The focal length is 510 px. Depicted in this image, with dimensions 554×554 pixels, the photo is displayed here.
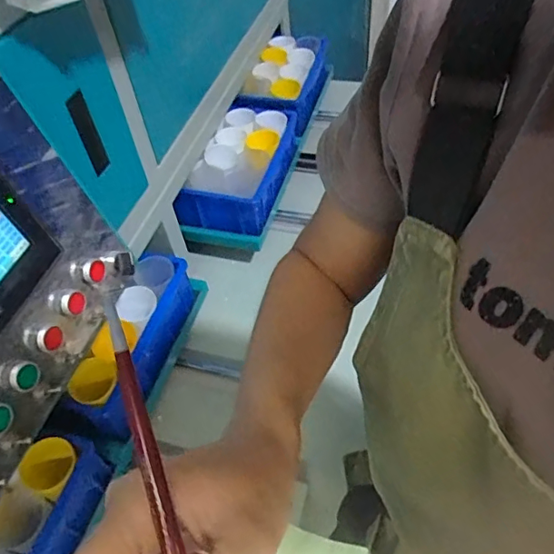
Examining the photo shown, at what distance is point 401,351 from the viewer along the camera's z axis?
11.33 inches

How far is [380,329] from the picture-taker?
31.0cm

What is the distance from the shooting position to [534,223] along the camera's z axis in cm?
21.3

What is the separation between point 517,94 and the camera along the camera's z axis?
0.710 ft

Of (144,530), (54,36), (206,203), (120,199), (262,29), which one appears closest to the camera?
(144,530)

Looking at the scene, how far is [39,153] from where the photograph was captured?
0.511 meters

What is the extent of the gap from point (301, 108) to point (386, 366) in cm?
82.3

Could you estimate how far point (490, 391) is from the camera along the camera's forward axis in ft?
0.773

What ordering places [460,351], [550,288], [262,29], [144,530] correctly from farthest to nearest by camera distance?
1. [262,29]
2. [460,351]
3. [550,288]
4. [144,530]

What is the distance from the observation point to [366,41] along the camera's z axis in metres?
1.463

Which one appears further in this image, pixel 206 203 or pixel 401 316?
pixel 206 203

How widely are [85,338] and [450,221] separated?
449 millimetres

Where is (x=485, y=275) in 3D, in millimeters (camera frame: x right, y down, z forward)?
(95, -1, 233)

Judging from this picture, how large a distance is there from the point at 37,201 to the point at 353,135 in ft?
1.146

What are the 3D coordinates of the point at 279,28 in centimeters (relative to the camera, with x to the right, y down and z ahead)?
(0.5, -55.8, 114.5)

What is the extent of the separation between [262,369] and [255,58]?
92.8cm

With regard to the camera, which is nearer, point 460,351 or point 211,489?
point 211,489

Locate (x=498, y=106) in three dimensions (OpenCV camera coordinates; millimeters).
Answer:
(98, -75, 225)

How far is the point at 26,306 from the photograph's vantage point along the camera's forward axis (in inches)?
19.49

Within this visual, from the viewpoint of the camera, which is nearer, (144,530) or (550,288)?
(144,530)

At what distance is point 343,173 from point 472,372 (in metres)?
0.142

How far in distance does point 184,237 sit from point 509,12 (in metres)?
0.781

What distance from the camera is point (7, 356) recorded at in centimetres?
48.0
